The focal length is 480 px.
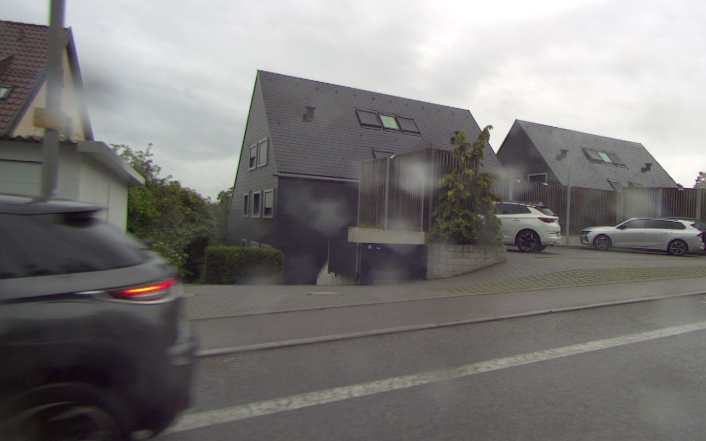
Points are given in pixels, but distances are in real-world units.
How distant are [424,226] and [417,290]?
504 cm

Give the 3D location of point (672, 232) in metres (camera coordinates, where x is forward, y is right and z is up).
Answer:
(17.85, 12.56, -0.47)

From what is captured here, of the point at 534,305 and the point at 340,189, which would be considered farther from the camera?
the point at 340,189

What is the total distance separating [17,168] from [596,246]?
19.0m

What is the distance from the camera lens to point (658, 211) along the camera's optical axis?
73.4 ft

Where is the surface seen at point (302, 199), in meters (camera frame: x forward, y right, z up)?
(24.50, -2.51, 1.03)

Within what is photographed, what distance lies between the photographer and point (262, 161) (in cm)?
2672

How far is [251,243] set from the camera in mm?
2790

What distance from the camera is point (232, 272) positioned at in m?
2.71

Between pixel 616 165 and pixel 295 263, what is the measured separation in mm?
41944

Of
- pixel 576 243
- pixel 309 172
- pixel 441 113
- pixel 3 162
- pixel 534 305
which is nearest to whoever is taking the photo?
pixel 534 305

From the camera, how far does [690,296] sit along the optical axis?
8215 mm

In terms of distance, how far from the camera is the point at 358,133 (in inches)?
1127

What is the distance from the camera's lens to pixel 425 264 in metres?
13.0

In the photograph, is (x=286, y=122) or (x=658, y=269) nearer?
(x=658, y=269)

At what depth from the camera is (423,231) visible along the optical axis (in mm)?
13016

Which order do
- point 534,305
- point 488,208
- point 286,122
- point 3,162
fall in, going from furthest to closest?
point 286,122
point 488,208
point 3,162
point 534,305

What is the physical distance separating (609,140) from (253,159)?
32.0 meters

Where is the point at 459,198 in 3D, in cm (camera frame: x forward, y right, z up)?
(1366, 307, 62)

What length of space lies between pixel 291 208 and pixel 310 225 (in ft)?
4.18

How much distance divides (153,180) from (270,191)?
6064 millimetres

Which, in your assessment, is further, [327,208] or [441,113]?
[441,113]

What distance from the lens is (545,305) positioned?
7.23m
